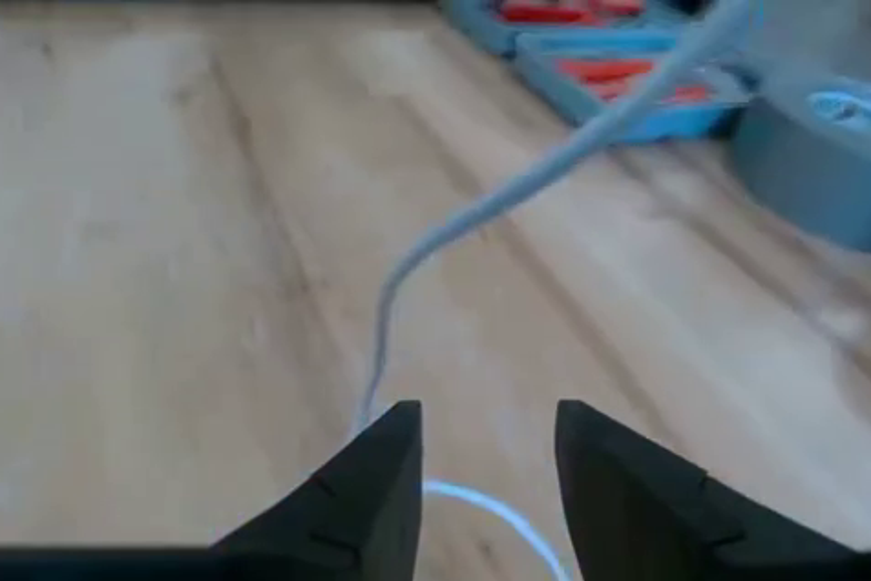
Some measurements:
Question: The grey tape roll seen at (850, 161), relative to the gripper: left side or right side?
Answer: I'm going with right.

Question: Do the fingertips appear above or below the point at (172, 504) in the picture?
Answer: The fingertips appear above the point at (172, 504) in the picture.

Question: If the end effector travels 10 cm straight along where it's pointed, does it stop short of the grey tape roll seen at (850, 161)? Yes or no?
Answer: Yes

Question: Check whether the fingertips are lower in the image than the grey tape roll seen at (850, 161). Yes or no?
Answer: Yes.

